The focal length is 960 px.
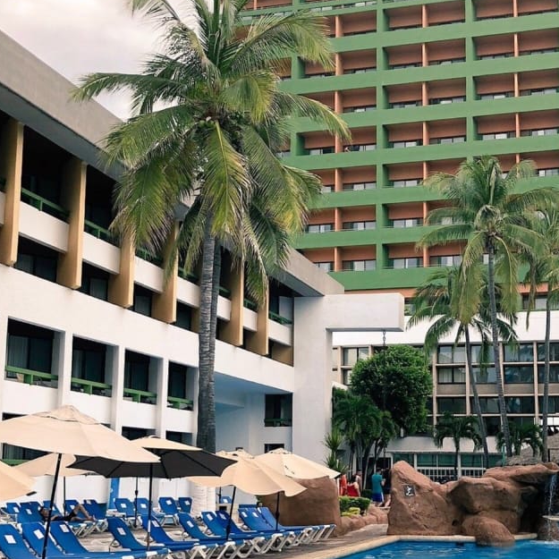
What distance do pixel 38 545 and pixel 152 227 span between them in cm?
890

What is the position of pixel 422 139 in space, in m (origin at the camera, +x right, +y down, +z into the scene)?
(9.73, -9.52, 65.40)

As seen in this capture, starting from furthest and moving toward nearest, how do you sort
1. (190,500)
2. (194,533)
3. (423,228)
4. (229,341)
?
(423,228) > (229,341) > (190,500) > (194,533)

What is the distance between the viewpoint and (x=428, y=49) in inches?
2661

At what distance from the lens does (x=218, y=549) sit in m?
16.1

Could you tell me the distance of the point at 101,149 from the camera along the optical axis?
22.9 meters

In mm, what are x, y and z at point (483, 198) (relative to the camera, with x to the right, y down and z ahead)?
(7636, -3049, 35826)

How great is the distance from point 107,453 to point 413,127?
5683cm

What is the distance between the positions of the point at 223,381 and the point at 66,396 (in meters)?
11.4

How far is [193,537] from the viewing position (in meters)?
16.7

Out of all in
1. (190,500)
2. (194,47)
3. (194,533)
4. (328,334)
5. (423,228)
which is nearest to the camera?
(194,533)

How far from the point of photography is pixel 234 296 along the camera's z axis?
33326 millimetres

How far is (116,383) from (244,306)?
30.8ft

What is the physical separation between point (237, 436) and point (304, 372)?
12.4 feet

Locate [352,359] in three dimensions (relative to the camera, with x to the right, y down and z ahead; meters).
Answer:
(4.20, 4.57, 54.84)

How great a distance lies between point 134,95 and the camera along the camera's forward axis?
68.6 feet

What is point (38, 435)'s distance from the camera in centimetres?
1174

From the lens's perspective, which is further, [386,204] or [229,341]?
[386,204]

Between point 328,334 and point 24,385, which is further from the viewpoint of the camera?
point 328,334

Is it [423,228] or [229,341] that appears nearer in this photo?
[229,341]

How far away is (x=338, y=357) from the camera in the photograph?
55.5 metres

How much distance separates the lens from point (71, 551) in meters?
12.7

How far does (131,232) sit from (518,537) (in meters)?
11.4
